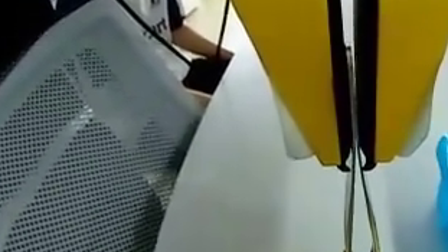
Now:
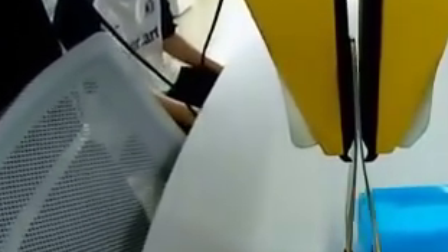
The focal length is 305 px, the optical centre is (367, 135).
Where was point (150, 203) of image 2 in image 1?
[163, 191]
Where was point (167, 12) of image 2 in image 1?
[174, 4]
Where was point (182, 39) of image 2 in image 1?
[191, 30]
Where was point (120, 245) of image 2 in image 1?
[129, 239]
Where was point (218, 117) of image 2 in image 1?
[240, 88]
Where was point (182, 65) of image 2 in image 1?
[193, 56]
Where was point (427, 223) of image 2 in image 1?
out of view
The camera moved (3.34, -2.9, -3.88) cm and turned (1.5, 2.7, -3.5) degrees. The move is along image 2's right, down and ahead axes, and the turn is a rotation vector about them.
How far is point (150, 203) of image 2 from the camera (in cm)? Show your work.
In image 1: (163, 191)
Lens distortion: too large to triangulate
Depth ≈ 24.6 cm
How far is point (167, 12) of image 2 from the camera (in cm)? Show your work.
In image 1: (174, 4)
Lens distortion: too large to triangulate
Depth ≈ 71.1 cm
